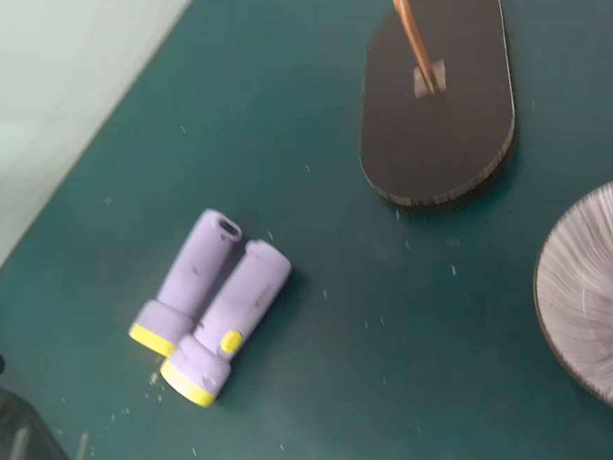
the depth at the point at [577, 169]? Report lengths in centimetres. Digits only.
31.9
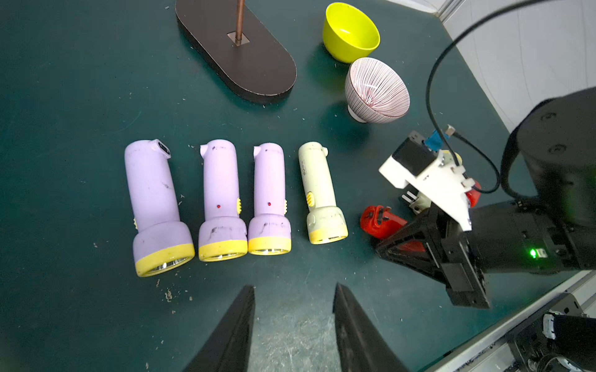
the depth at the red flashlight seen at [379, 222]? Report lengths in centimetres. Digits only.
26.1
